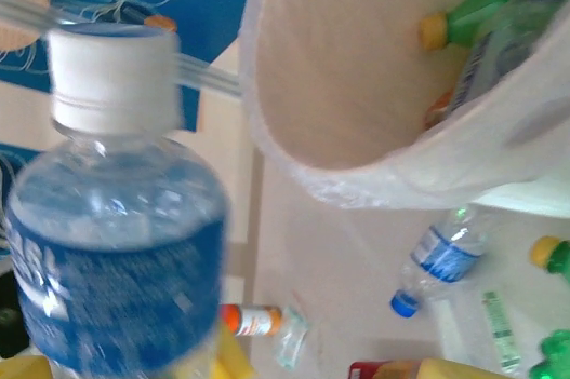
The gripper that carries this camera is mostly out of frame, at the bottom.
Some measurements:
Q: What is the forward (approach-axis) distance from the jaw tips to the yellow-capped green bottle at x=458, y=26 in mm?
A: about 347mm
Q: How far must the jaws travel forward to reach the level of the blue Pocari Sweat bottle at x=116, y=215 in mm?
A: about 21mm
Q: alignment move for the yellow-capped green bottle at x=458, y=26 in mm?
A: right by 199mm, then up by 64mm
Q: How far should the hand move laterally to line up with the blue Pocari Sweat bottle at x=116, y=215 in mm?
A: left by 28mm
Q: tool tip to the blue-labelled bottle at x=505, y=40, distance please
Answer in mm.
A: about 339mm
